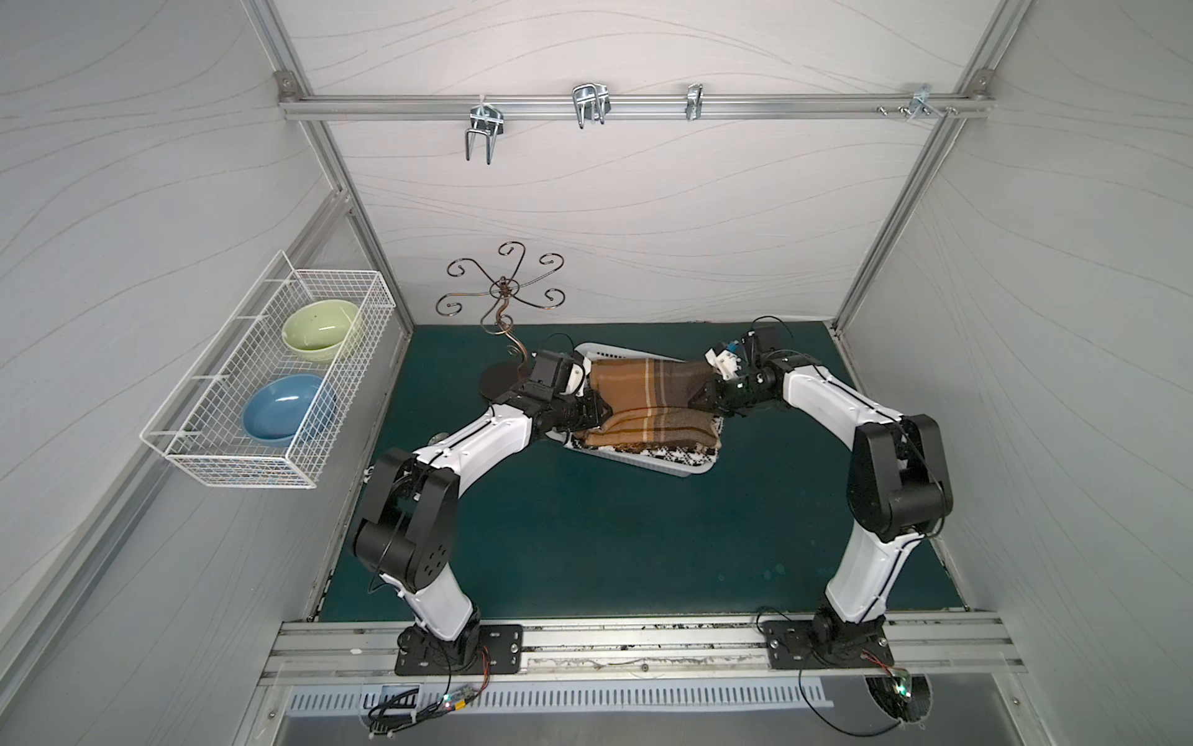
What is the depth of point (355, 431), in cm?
104.9
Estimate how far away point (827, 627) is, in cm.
66.3
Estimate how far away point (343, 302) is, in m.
0.733
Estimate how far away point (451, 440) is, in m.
0.545
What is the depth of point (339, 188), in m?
0.923
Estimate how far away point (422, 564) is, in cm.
45.8
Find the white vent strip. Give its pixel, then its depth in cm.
(493, 696), 71.3 cm
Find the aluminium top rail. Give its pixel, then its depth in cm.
(969, 106), 79.6 cm
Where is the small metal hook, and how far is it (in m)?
(693, 109), 0.789 m
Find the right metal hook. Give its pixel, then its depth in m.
(924, 104), 0.774 m
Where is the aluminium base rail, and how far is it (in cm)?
(734, 651), 76.4 cm
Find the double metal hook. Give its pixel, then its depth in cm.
(486, 119), 79.2 cm
